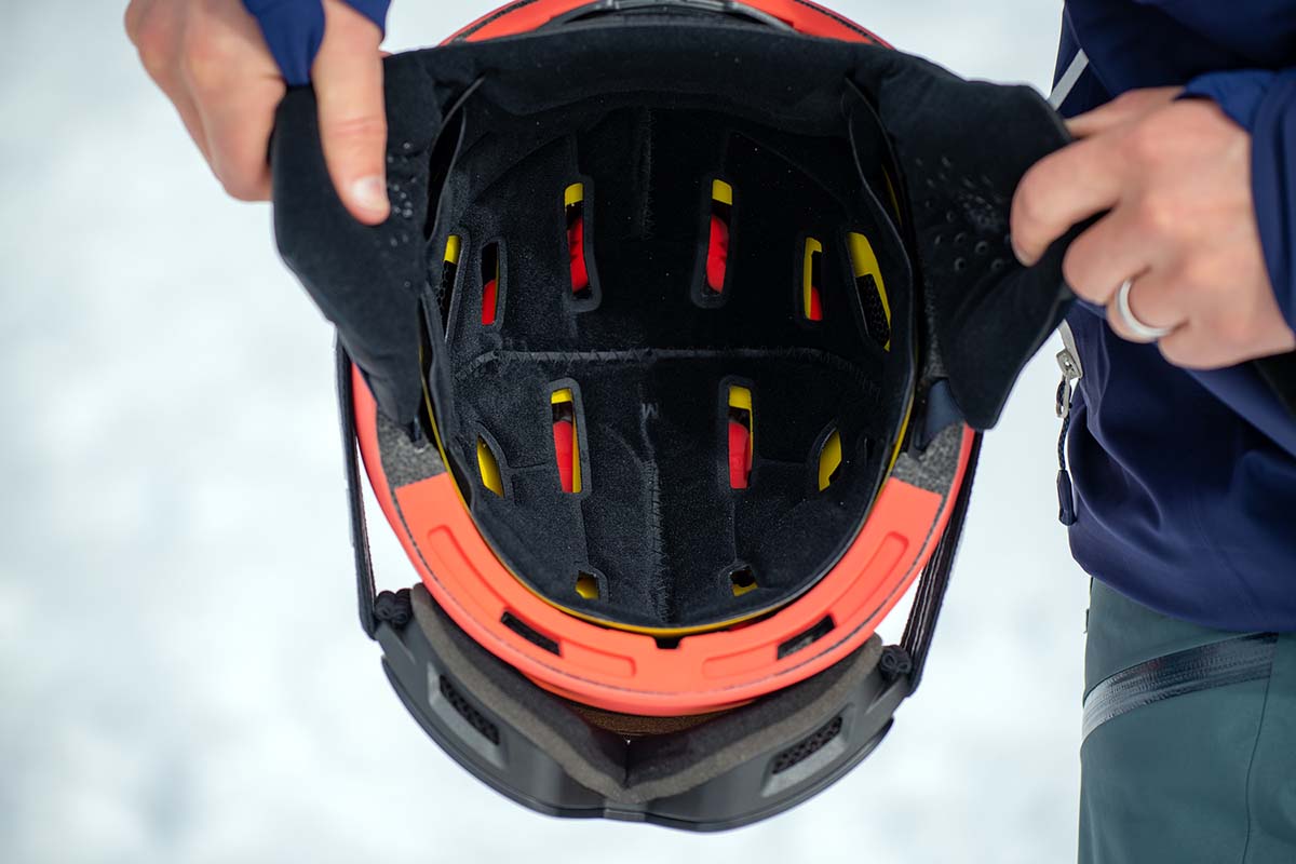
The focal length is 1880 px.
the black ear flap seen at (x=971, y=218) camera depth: 586 millimeters
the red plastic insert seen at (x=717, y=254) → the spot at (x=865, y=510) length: 141 millimeters
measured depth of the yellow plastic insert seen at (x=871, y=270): 685 millimeters
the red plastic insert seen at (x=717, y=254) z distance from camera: 736 millimeters
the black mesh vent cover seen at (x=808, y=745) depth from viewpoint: 651 millimeters
